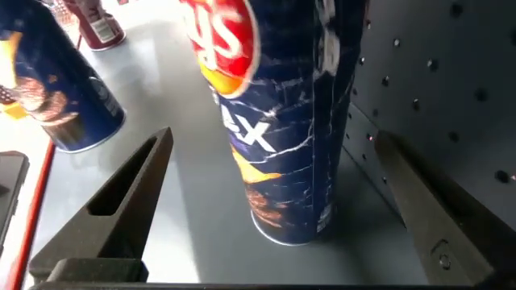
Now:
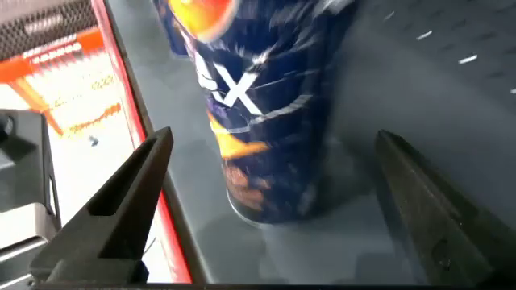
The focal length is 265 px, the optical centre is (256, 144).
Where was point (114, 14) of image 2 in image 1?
hidden
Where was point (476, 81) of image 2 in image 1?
[372, 182]
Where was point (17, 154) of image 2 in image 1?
out of view
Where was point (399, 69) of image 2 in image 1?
hidden
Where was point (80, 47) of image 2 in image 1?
hidden
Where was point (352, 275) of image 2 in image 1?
out of view
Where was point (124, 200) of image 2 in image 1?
on the gripper
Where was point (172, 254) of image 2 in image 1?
out of view
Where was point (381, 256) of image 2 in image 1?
out of view
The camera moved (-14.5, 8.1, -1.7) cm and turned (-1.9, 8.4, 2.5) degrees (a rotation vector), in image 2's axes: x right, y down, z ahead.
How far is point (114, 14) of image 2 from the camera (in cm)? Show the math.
Match in image 1: hidden, so can't triangulate
Depth by eye ≈ 41.1 cm
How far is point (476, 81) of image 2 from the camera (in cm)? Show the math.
Match in image 1: (372, 182)
Lens distortion: small
Without the rotation = (372, 182) rotated by (1.9, -8.4, -2.5) degrees = (329, 167)
Shift in x = 329 − 476 = -147 px
Pixels from centre = 329 − 256 = 73 px
Depth = (focal length × move right − pixels from centre × move ahead) / shift = (265 × (-14.5) − 73 × (-1.7)) / (-147) = (-3842.5 − (-124.1)) / (-147) = -3718.4 / (-147) = 25.3 cm
